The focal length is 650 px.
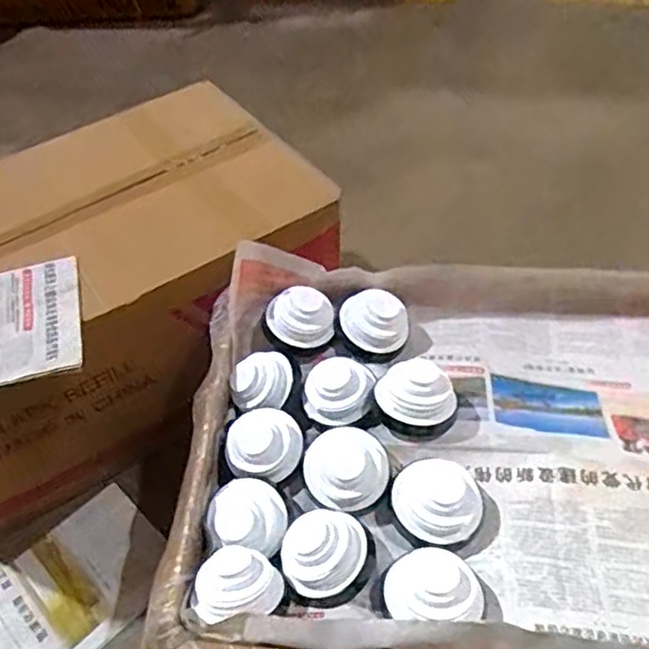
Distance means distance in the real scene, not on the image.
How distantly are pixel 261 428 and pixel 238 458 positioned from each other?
0.124 ft

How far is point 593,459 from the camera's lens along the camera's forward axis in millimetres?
658

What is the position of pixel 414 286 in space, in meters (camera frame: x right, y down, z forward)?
(0.104, -0.044, 0.778)

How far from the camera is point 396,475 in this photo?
0.642 m

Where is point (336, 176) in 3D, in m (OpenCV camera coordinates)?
(0.021, -0.281, 1.260)

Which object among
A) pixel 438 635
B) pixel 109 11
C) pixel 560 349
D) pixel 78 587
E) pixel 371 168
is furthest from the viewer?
pixel 109 11

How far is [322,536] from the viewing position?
0.579m

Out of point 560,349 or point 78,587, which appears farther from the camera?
point 78,587

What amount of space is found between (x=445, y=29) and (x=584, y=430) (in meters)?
1.338

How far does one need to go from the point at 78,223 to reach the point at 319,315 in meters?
0.362

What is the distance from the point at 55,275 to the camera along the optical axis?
0.773m

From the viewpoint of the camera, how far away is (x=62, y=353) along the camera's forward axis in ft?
2.308

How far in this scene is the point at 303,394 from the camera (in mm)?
717

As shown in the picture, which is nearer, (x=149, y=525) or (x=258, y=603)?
(x=258, y=603)

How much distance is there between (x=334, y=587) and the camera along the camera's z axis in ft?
1.838

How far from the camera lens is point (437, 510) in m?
0.594

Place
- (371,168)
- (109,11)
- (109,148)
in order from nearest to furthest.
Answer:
1. (109,148)
2. (371,168)
3. (109,11)

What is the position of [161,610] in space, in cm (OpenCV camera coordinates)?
(-13.9, 24.5, 54.1)

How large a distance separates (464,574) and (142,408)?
49.4cm

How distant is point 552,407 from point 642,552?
0.165m

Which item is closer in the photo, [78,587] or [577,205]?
[78,587]

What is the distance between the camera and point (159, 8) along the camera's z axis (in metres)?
1.794

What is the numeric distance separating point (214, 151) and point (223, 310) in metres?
0.297
